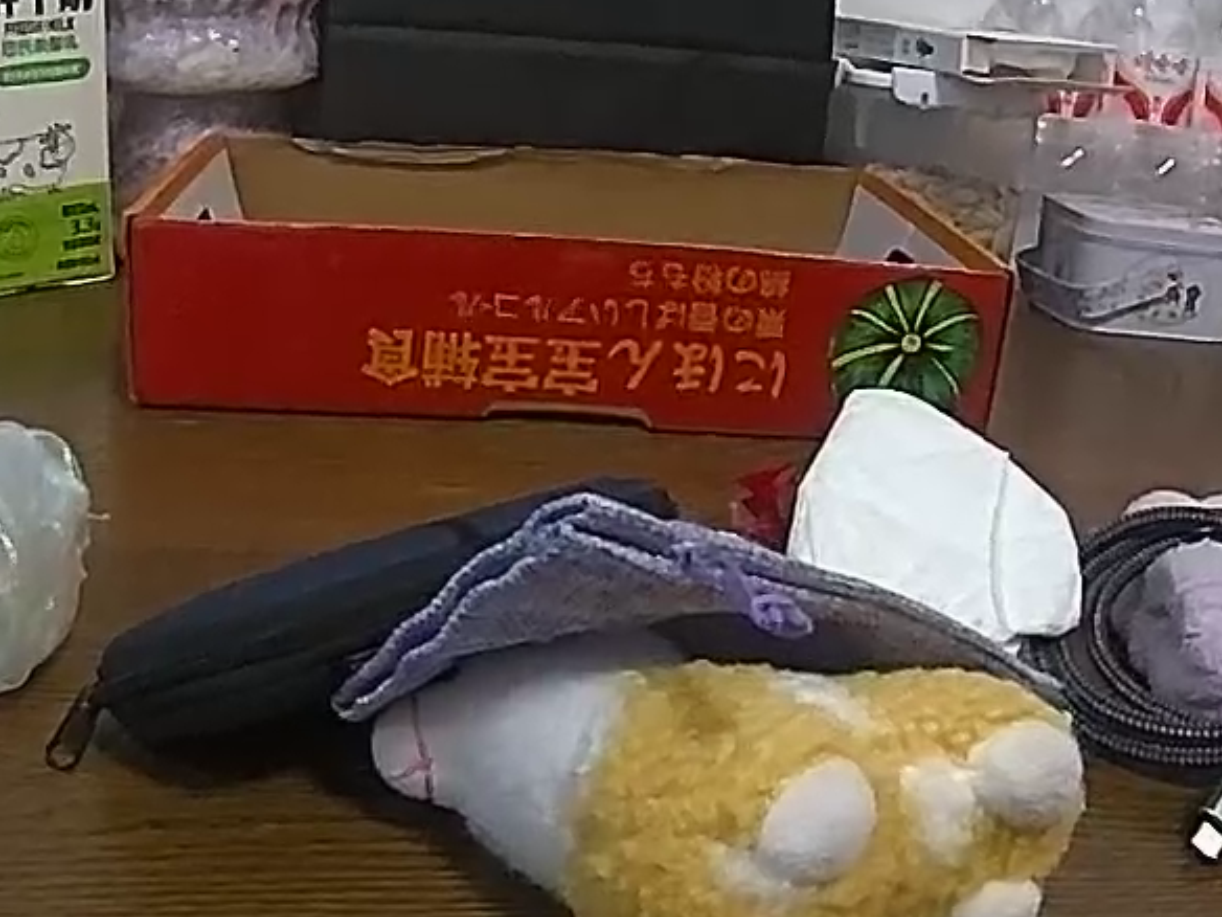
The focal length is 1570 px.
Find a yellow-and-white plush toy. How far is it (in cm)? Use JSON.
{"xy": [733, 834], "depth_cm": 24.6}
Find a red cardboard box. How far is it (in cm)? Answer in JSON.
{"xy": [291, 277], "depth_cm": 55.1}
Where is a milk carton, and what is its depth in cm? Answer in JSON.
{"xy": [13, 126], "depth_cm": 70.5}
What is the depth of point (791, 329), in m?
0.556
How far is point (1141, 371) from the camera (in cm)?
71.5
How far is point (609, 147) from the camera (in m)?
0.761
